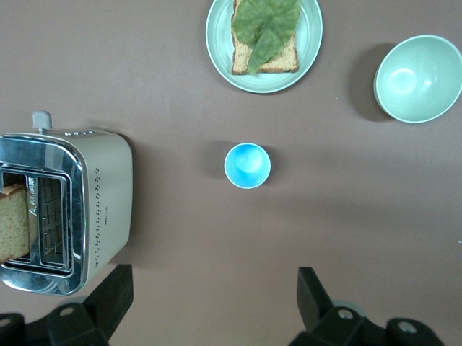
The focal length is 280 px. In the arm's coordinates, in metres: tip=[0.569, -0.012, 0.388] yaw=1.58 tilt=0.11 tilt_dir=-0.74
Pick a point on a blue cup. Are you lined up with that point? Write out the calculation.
Blue cup: pixel (247, 165)
Spot straight below the gripper: (242, 175)
Error right in the picture ≈ 0.009 m
Error up in the picture ≈ 0.017 m
Picture right, in the arm's axes = (cos(yaw), sin(yaw)) = (cos(1.58), sin(1.58)) = (-0.009, 1.000)
Picture up, in the arm's axes = (-sin(yaw), cos(yaw)) = (-1.000, -0.009)
Move = error right · picture right + error up · picture up = 0.009 · (-0.009, 1.000) + 0.017 · (-1.000, -0.009) = (-0.017, 0.009) m
Target = tip + move = (0.569, -0.012) + (-0.017, 0.009) = (0.552, -0.003) m
Length of the move = √((-0.017)² + 0.009²) = 0.019 m
Lined up (within 0.02 m)? 0.019 < 0.02, so yes
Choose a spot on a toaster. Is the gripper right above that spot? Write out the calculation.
Toaster: pixel (93, 209)
Spot straight below the gripper: (242, 175)
Error right in the picture ≈ -0.222 m
Error up in the picture ≈ -0.029 m
Picture right, in the arm's axes = (cos(yaw), sin(yaw)) = (cos(1.58), sin(1.58)) = (-0.009, 1.000)
Picture up, in the arm's axes = (-sin(yaw), cos(yaw)) = (-1.000, -0.009)
Move = error right · picture right + error up · picture up = -0.222 · (-0.009, 1.000) + (-0.029) · (-1.000, -0.009) = (0.031, -0.222) m
Target = tip + move = (0.569, -0.012) + (0.031, -0.222) = (0.600, -0.234) m
Length of the move = √(0.031² + (-0.222)²) = 0.224 m
Lined up (within 0.02 m)? 0.224 ≥ 0.02, so no
